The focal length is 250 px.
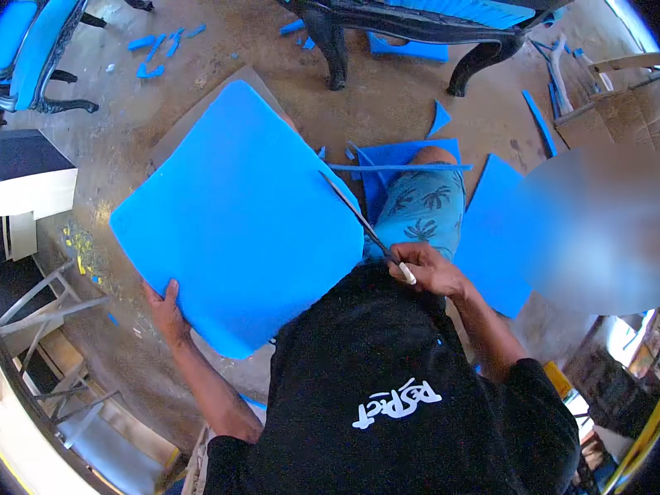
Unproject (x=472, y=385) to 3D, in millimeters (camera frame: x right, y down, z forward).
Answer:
(248, 236, 338)

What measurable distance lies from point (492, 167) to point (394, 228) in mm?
458

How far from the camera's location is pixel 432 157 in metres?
0.578

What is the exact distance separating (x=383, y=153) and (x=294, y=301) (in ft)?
1.466

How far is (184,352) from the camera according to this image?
0.368 m

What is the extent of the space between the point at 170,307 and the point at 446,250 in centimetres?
53.4

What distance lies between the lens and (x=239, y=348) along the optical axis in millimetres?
419

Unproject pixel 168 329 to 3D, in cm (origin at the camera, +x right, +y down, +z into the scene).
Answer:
(-29.3, 15.1, 37.8)

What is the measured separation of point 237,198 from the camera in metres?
0.382

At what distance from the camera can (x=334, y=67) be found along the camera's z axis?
1.932 feet

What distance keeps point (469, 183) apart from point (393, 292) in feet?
1.546

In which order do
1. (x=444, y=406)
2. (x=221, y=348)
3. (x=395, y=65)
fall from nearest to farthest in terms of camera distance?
(x=444, y=406), (x=221, y=348), (x=395, y=65)

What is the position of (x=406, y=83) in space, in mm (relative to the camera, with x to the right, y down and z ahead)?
(221, -462, 584)

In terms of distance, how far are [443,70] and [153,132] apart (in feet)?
3.103

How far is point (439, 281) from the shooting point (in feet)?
1.080

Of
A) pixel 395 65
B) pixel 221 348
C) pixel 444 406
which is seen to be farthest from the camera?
pixel 395 65

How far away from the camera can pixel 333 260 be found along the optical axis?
37.6cm

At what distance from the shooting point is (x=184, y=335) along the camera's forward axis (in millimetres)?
386

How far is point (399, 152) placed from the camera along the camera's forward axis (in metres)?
0.616

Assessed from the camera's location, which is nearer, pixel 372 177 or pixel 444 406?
pixel 444 406

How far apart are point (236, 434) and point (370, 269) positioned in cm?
36.8

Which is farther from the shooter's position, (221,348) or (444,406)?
(221,348)
